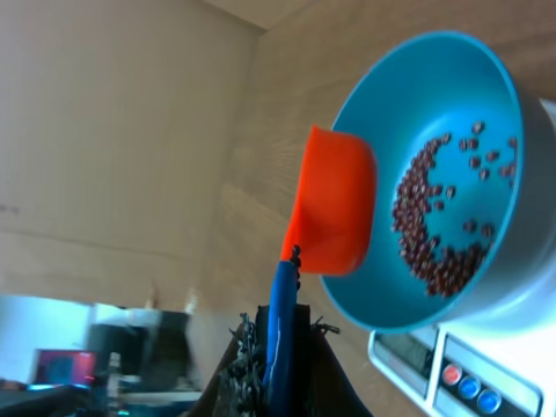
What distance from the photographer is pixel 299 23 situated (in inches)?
27.49

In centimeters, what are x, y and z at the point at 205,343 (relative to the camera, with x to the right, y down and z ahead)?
(-15.6, 29.2, 82.2)

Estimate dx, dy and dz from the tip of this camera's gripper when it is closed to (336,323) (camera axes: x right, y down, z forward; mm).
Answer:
(60, 90, 311)

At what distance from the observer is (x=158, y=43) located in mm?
861

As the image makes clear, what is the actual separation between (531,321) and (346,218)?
140 mm

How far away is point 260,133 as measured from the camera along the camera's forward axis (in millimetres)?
771

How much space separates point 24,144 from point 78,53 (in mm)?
226

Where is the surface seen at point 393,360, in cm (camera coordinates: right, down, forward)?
(9.2, 12.1, 29.7)

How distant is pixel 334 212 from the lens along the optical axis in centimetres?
14.0

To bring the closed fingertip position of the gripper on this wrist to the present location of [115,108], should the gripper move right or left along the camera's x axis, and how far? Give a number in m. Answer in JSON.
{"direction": "left", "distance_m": 0.372}

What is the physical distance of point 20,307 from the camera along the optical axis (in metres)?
2.704

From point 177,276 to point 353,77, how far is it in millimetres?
739

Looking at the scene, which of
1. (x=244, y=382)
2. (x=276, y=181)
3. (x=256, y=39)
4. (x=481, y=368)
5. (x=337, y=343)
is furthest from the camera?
(x=256, y=39)

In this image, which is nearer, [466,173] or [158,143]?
[466,173]

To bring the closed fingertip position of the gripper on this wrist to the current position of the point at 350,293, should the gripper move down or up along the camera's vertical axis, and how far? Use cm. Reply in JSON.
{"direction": "down", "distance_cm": 2.1}

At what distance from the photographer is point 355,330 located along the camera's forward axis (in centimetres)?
37.4

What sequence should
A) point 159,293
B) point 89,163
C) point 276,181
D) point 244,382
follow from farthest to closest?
point 159,293 > point 89,163 > point 276,181 > point 244,382

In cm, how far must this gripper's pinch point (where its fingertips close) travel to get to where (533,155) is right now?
12.2

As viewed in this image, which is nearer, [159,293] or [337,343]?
[337,343]

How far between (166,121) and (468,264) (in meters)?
0.828

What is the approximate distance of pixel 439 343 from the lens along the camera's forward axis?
0.837 feet

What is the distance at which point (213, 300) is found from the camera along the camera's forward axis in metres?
0.833

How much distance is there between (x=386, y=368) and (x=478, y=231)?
150 mm

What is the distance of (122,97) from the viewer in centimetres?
86.6

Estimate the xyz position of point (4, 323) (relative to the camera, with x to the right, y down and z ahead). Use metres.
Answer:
(-1.912, 0.806, 2.688)

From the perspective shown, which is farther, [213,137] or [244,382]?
[213,137]

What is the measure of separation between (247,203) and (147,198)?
320 mm
